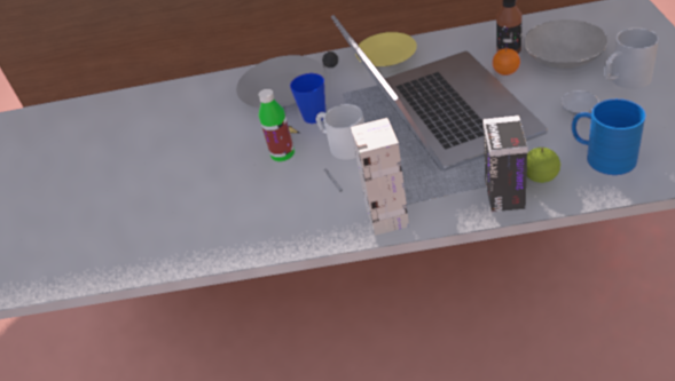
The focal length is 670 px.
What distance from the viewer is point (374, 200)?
1198 millimetres

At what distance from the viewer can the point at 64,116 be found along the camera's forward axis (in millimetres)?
1737

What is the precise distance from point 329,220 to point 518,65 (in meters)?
0.594

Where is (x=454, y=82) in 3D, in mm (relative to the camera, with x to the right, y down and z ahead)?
(271, -250, 1545)

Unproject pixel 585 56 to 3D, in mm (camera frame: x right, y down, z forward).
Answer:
(575, -312, 1552)

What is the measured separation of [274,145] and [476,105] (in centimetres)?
45.2

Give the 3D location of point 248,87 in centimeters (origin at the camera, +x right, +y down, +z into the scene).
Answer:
(-22.6, -26.0, 167.2)

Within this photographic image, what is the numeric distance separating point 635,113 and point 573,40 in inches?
16.05

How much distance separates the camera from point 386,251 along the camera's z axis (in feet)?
4.092

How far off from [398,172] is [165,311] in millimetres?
1251

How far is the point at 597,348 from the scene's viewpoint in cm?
181.8

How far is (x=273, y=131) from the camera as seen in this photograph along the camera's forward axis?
140.1cm

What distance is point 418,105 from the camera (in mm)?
1503

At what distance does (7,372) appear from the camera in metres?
2.070

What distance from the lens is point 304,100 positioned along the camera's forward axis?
1.484 metres

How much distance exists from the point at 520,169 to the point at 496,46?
544 mm

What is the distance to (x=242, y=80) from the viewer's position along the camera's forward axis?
168.1 cm
